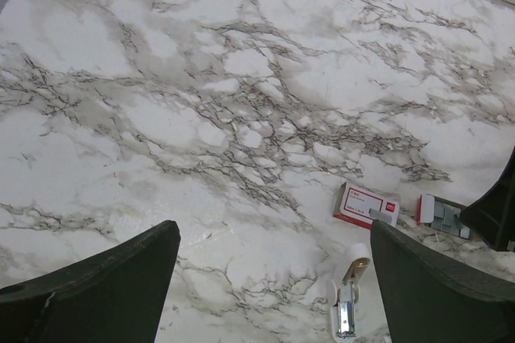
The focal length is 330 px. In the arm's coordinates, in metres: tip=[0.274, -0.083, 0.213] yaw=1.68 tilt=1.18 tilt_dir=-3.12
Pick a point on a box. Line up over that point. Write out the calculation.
Box: pixel (362, 206)
Spot straight below the gripper: (238, 261)
Offset right in the image ≈ 0.130 m
Offset up in the image ≈ 0.059 m
Image right, in the arm's axes = (cos(yaw), sin(yaw)) = (cos(1.68), sin(1.68)) = (-0.109, 0.994)
Image up, in the arm's axes = (-sin(yaw), cos(yaw)) = (-0.994, -0.109)
Move = offset right × image right + offset up × image up = 0.130 × (-0.109, 0.994) + 0.059 × (-0.994, -0.109) = (-0.073, 0.123) m
Target = tip + move = (0.274, -0.083) + (-0.073, 0.123) = (0.201, 0.040) m
Distance to move = √((-0.073)² + 0.123²) = 0.143 m
Lined up before the move (within 0.02 m)? 0.143 ≥ 0.02, so no
